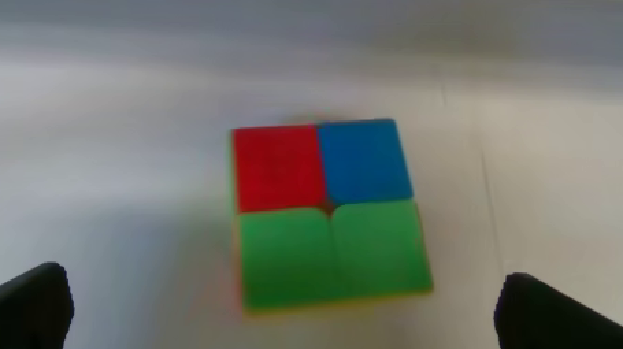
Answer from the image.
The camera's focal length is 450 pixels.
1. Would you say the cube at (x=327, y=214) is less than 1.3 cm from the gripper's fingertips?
no
